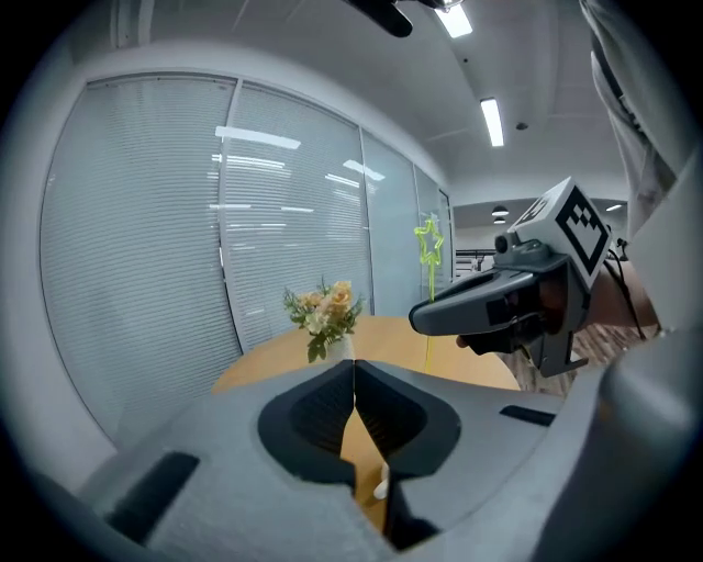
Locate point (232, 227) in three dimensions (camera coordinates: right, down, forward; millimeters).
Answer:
(-617, -270, 720)

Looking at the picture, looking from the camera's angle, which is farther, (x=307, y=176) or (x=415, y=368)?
(x=307, y=176)

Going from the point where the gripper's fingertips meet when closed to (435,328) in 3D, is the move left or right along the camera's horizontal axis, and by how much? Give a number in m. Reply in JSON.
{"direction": "right", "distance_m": 0.057}

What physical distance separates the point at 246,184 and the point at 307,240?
48.3 cm

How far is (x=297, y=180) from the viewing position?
93.4 cm

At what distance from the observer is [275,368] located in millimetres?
552

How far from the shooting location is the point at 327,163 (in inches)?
42.11

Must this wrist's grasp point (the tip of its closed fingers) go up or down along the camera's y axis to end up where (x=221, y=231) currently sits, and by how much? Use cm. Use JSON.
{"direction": "up", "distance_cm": 29.9}

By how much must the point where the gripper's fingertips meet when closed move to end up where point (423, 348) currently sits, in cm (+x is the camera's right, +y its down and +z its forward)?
(27.1, 21.7, 48.9)

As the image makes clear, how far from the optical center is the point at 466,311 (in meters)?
0.102

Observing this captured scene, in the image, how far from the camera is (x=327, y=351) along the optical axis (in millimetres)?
351

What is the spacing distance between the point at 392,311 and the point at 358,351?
1.149m

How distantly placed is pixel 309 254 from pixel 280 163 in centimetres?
60.9

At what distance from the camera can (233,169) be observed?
26.44 inches

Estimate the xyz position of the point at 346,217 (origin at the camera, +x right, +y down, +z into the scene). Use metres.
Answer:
(-0.048, -0.481, 1.226)

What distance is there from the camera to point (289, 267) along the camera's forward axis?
0.960 meters

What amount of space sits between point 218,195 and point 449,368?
4.044ft

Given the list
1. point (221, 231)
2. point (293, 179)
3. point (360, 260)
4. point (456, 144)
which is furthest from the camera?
point (456, 144)

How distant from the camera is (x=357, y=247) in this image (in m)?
1.324

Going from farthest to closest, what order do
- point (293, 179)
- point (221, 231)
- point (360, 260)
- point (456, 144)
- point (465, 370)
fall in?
point (456, 144) > point (360, 260) > point (293, 179) > point (221, 231) > point (465, 370)

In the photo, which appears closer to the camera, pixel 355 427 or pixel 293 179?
pixel 355 427

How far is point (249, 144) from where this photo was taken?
69.9cm

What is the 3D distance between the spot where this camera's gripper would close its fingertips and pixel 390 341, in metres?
0.638

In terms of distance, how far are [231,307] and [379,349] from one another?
759 mm

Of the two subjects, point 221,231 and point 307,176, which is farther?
point 307,176

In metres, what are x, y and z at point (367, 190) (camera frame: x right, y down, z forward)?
(0.129, -0.798, 1.361)

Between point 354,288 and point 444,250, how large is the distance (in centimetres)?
251.0
